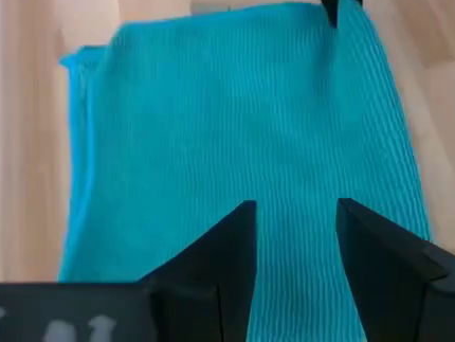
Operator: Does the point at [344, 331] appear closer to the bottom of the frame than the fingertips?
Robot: yes
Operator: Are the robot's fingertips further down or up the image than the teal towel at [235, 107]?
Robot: down
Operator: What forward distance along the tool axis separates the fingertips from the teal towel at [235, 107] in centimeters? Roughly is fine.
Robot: ~4 centimetres
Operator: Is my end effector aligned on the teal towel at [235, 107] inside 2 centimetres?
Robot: no
